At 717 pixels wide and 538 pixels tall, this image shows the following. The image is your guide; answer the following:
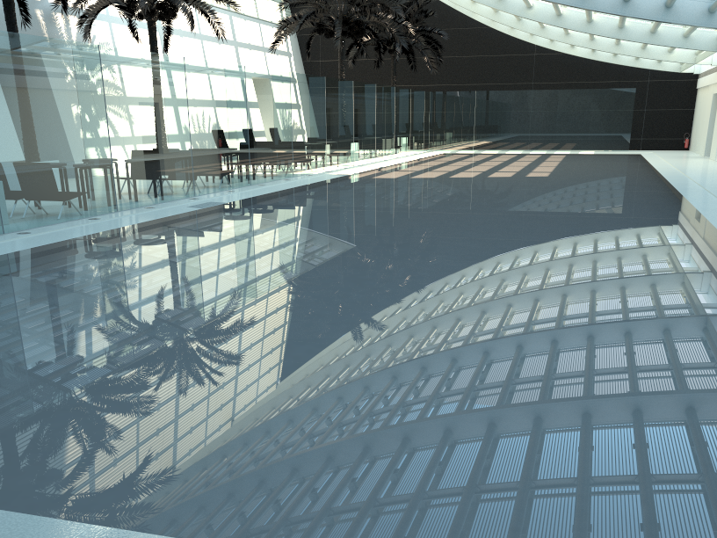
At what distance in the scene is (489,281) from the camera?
25.5ft

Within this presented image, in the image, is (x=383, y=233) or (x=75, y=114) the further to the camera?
(x=75, y=114)

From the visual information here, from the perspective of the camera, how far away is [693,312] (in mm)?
6465

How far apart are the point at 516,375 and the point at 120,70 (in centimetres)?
1107

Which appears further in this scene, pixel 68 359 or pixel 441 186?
pixel 441 186

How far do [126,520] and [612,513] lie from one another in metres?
2.01

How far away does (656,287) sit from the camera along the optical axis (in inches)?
293

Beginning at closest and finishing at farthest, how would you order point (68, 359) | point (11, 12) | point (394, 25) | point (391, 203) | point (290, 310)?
point (68, 359) → point (290, 310) → point (391, 203) → point (11, 12) → point (394, 25)

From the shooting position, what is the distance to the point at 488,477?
133 inches

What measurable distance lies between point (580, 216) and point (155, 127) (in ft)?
25.8

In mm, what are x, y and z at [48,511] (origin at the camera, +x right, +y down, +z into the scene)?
(-1304, 1006, 3086)

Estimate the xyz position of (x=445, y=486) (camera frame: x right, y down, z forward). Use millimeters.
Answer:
(391, 958, 3301)

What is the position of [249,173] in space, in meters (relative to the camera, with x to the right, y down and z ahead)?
(-2.59, -2.22, 18.99)

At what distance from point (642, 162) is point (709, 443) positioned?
87.2 feet

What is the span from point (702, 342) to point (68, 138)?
10141 millimetres

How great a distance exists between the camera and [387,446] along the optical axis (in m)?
3.75

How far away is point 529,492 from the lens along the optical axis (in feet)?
10.6

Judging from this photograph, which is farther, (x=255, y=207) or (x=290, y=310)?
(x=255, y=207)

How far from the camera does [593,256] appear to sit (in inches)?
363

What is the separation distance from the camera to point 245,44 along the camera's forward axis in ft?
115

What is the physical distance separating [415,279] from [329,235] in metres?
3.39

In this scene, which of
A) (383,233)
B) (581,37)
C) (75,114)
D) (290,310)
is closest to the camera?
(290,310)

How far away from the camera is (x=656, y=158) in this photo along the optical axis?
99.9ft
